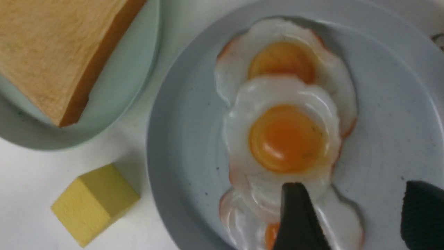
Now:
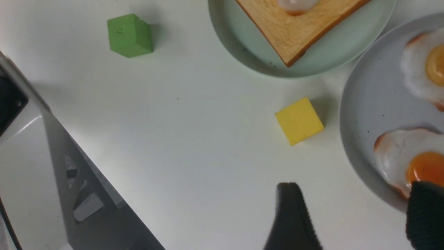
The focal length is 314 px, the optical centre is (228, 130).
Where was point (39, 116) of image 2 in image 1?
out of view
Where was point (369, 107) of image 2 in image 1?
[185, 158]
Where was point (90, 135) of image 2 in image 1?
out of view
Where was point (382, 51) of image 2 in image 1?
[174, 79]
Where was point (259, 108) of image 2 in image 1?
[61, 184]
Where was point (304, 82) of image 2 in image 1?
[101, 139]
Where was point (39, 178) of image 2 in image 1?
out of view
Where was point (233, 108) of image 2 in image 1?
[33, 191]
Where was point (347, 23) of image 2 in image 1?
[126, 46]
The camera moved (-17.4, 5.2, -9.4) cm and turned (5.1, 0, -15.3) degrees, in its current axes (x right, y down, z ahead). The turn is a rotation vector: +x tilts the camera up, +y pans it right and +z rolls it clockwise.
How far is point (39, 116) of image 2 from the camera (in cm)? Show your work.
In image 1: out of view, so can't triangulate
Estimated depth ≈ 40.9 cm
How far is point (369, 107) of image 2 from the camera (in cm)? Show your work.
In image 1: (185, 158)
Lens distortion: small
Without the rotation = (185, 158) rotated by (-5.1, 0, 15.3) degrees = (175, 174)
Shift in x = 175 − 369 = -194 px
Pixels from centre = 175 − 228 = -53 px
Depth = (focal length × move right − pixels from centre × move ahead) / shift = (314 × (-17.4) − (-53) × (-9.4)) / (-194) = (-5463.6 − 498.2) / (-194) = -5961.8 / (-194) = 30.7 cm
